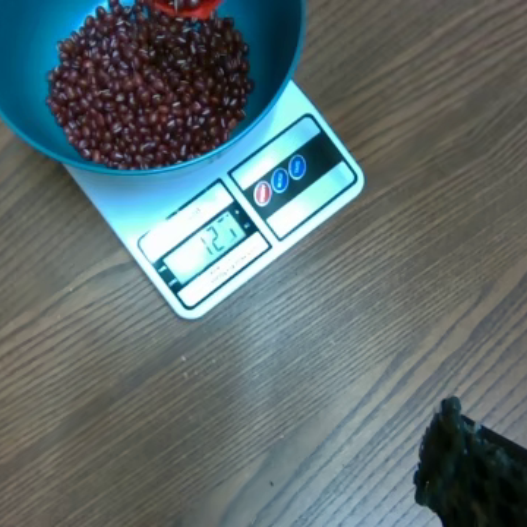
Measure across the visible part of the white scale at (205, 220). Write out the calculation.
Real span: about 15.1 cm
Edges: (127, 246), (313, 107)
Span in pixels = sqrt((313 - 127)^2 + (246 - 107)^2) = 232 px
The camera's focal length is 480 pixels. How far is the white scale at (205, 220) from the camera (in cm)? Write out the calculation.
Depth = focal length * real span / span in pixels = 480 * 15.1 / 232 = 31.2 cm
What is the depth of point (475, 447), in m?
0.079
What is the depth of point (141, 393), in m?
0.308
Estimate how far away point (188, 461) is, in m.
0.303
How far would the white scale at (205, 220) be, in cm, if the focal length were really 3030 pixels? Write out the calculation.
Depth = focal length * real span / span in pixels = 3030 * 15.1 / 232 = 197.2 cm
